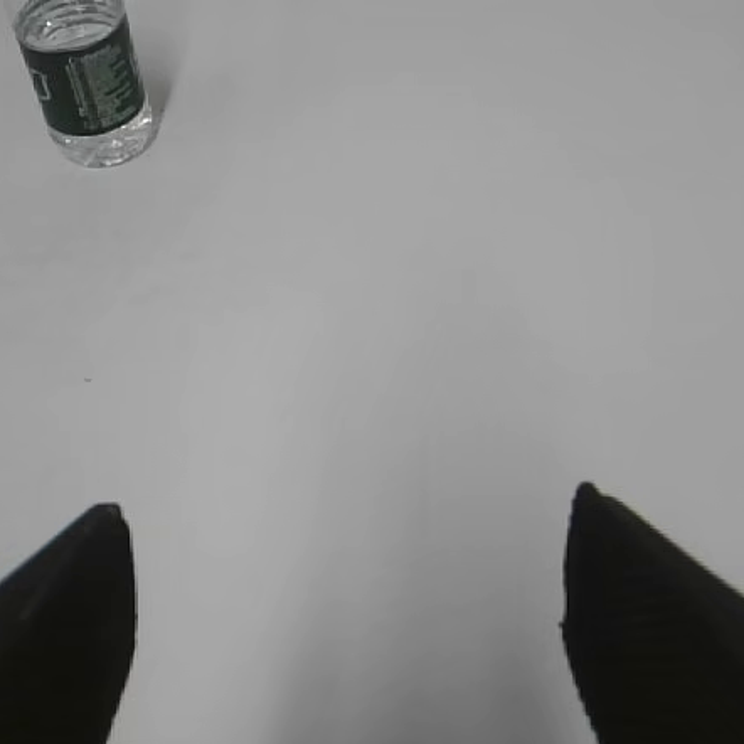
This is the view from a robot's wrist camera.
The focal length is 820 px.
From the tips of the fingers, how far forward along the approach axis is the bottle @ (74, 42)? About 34.1 centimetres along the axis.
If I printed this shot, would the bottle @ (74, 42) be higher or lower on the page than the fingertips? The bottle @ (74, 42) is higher in the shot.
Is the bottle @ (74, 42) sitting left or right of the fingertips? Left, that's it.
